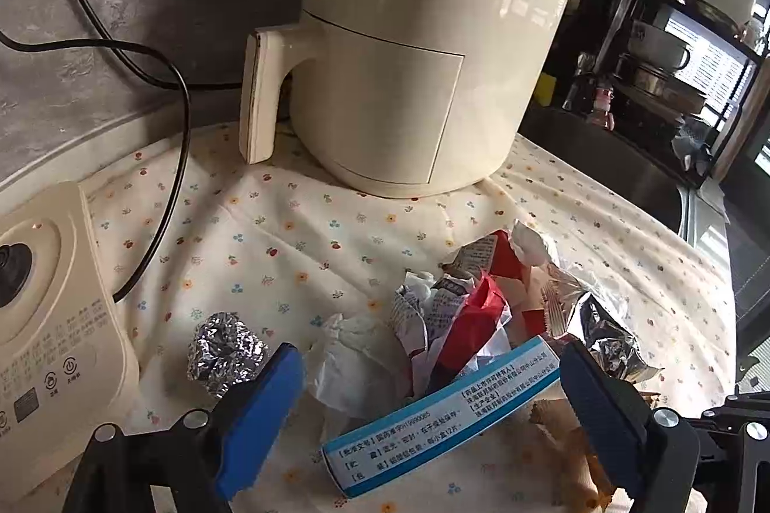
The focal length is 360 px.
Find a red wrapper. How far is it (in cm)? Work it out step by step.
Position in the image: (477, 319)
Endpoints: (449, 328), (482, 347)
Apparent size = sqrt((482 - 449)^2 + (347 - 328)^2) = 38 px
Actual size: about 1.7 cm
Depth = focal length * actual size / apparent size = 360 * 1.7 / 38 = 16.1 cm
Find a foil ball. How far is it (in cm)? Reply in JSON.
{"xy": [228, 354], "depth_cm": 14.5}
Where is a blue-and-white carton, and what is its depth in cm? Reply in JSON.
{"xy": [436, 424], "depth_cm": 11.9}
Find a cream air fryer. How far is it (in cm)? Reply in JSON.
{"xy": [418, 50], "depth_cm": 20.5}
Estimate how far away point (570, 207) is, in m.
0.362
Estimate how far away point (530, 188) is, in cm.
37.2
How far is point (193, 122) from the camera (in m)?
0.286
